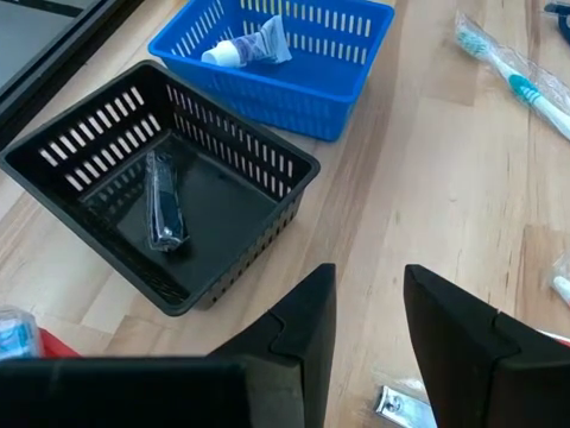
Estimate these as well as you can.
State the lateral offset of the black bin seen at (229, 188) with respect to the gripper tips.
Answer:
left 0.088m
Does the TCP fall short of the black bin after 0.3m along its heading?
Answer:
nope
